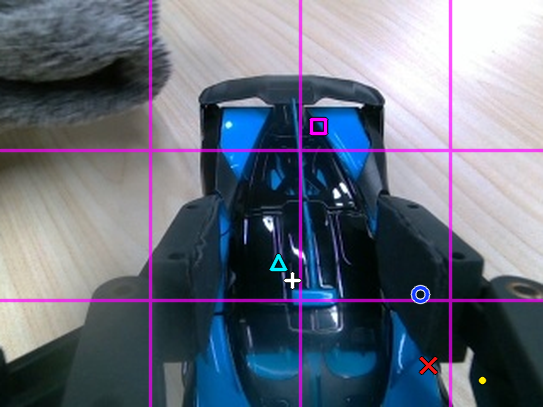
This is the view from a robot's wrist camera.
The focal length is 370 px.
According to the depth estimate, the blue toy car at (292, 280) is 8.3 cm from the camera.
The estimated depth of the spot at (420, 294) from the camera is 7.3 cm.
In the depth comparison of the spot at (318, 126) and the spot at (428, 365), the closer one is the spot at (428, 365).
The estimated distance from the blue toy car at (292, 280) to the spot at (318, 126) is 5.7 cm.
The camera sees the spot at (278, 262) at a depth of 8.5 cm.
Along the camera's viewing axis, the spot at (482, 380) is 6.6 cm out.
